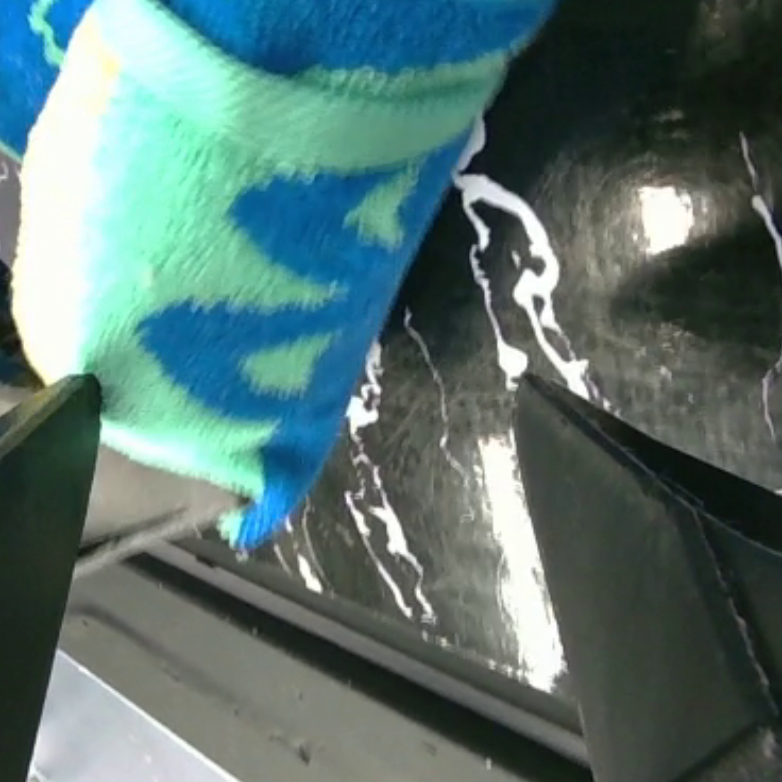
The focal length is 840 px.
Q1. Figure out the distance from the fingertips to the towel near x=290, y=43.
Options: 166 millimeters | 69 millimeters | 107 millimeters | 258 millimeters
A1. 69 millimeters

